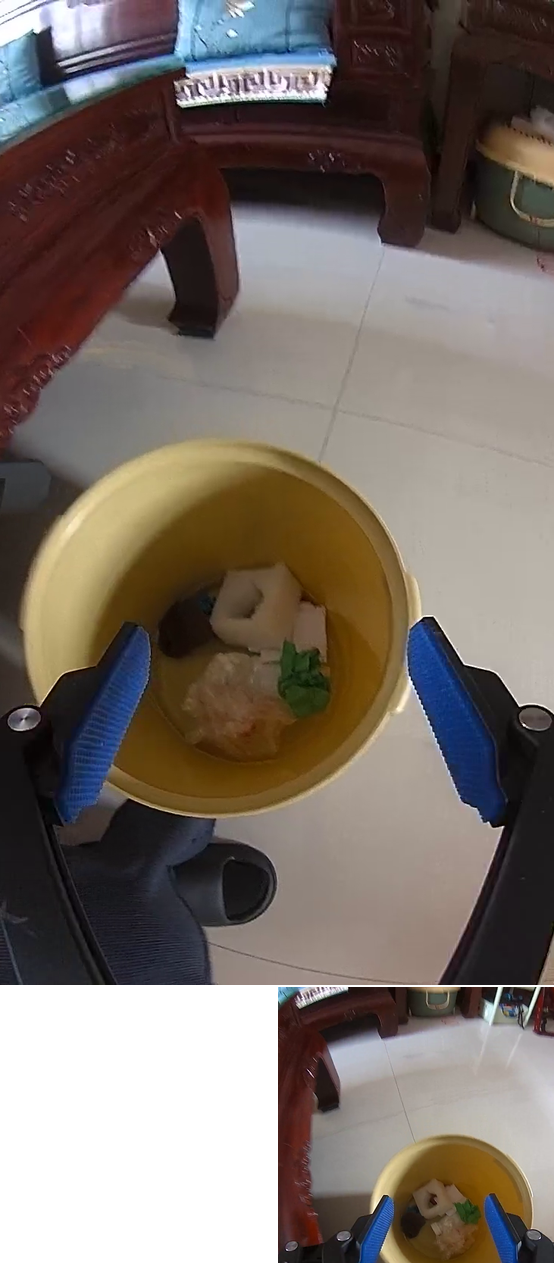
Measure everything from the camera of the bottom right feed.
Edge to edge, the green crumpled paper located at (x=468, y=1211) spans 5.8 centimetres.
Checking the green crumpled paper located at (x=468, y=1211) against the yellow trash bucket located at (x=513, y=1167), the farther from the camera turns out to be the green crumpled paper.
